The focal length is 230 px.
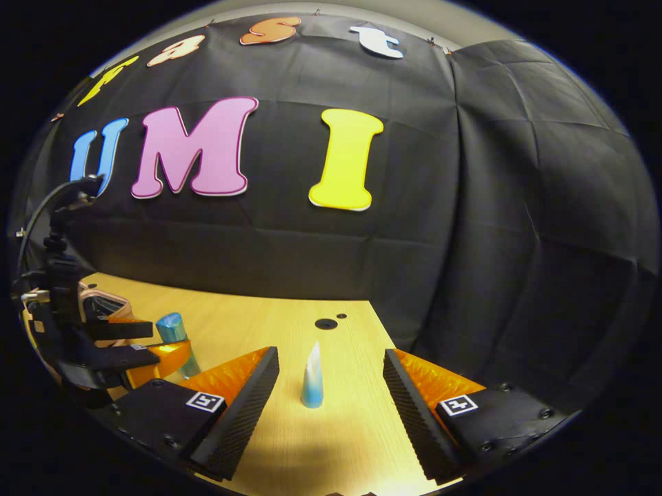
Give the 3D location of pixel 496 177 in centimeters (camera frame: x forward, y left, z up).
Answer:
(48.2, -48.5, 24.1)

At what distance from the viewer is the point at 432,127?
54.1cm

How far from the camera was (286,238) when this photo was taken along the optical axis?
566 millimetres

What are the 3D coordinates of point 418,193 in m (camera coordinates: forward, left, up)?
(0.587, -0.255, 0.182)

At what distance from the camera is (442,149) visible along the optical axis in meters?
0.566

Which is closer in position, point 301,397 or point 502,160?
point 301,397

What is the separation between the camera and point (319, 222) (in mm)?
564

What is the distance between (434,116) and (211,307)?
3.096 ft

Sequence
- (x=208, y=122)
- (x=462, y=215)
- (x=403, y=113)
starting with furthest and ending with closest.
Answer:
(x=462, y=215) > (x=403, y=113) > (x=208, y=122)

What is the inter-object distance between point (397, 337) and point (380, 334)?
1.060 ft

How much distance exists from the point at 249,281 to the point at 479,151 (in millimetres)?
843

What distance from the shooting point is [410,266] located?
651mm

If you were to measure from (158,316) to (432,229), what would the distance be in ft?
2.737

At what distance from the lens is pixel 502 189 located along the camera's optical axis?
1.543 ft

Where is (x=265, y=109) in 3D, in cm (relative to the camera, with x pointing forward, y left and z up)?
(44.6, 16.8, 40.7)

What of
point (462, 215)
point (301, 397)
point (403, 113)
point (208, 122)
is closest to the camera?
point (301, 397)

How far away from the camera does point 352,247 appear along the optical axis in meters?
0.601

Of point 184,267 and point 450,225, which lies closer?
point 184,267

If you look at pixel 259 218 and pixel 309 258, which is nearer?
pixel 259 218

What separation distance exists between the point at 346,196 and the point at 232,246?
1.112ft

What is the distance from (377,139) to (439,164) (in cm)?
21.8

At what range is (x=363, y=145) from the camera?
519mm

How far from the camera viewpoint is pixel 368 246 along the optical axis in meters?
0.608
